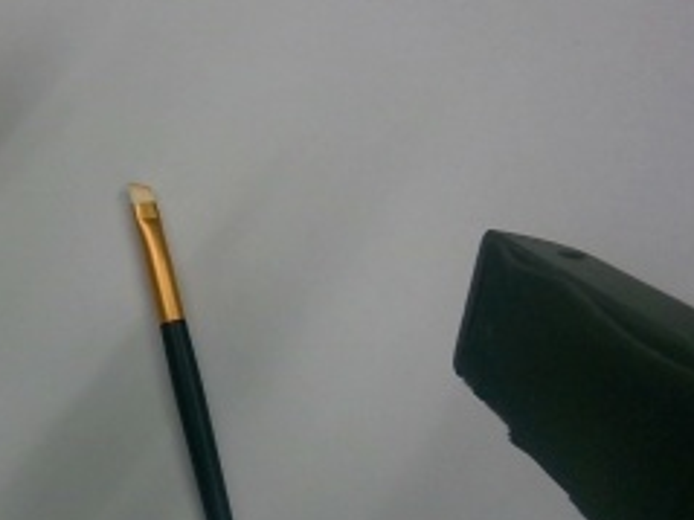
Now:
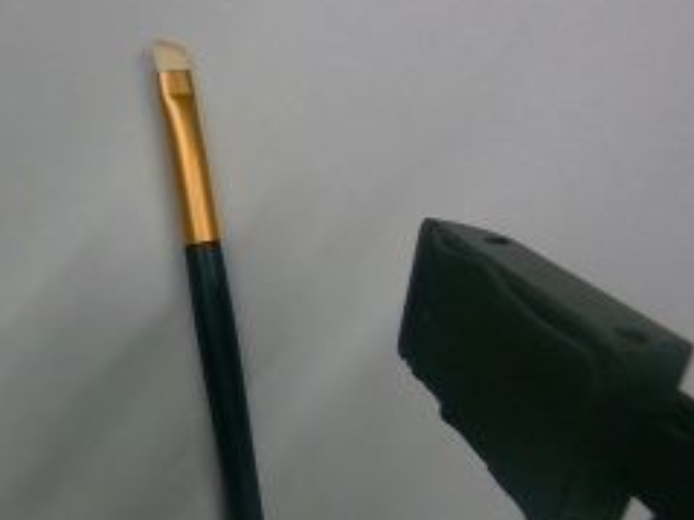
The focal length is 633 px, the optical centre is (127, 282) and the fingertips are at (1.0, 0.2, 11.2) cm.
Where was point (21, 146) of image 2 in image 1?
[37, 261]
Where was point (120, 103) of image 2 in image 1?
[108, 226]
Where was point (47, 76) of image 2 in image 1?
[55, 211]
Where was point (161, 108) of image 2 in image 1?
[136, 229]
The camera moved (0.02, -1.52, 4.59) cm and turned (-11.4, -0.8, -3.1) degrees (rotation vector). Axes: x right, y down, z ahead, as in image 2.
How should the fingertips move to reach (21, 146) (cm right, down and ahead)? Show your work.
Match in image 1: (37, 261)
Lens distortion: small
Corrected for the turn = (37, 261) rotated by (11.4, 0.8, 3.1) degrees = (48, 128)
Shift in x = 48 - 21 = 27 px
Pixels from centre = 48 - 127 = -79 px
Depth = (focal length × move right - pixels from centre × move ahead) / shift = (633 × 0.02 - (-79) × 4.59) / 27 = (12.66 - (-362.61)) / 27 = 375.27 / 27 = 13.9 cm
Right of the camera = (x - centre x) × depth / focal length = (21 - 127) × 13.9 / 633 = -2.3 cm
Down from the camera = (y - centre y) × depth / focal length = (146 - 282) × 13.9 / 633 = -3.0 cm
Offset = (right, down, depth) - fingertips = (-2.3, -3.0, 13.9) - (1.0, 0.2, 11.2) = (-3.3, -3.2, 2.7) cm
Would closing now pinch that exact spot? no
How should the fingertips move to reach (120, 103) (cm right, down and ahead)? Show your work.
Match in image 1: (108, 226)
Lens distortion: small
Corrected for the turn = (108, 226) rotated by (11.4, 0.8, 3.1) degrees = (123, 94)
Shift in y = 94 - 103 = -9 px, too small to triangulate
Estimated depth ≈ 13.2 cm
Right of the camera = (x - centre x) × depth / focal length = (120 - 127) × 13.2 / 633 = -0.1 cm
Down from the camera = (y - centre y) × depth / focal length = (103 - 282) × 13.2 / 633 = -3.7 cm
Offset = (right, down, depth) - fingertips = (-0.1, -3.7, 13.2) - (1.0, 0.2, 11.2) = (-1.1, -3.9, 2.0) cm
Would closing now pinch that exact spot? no
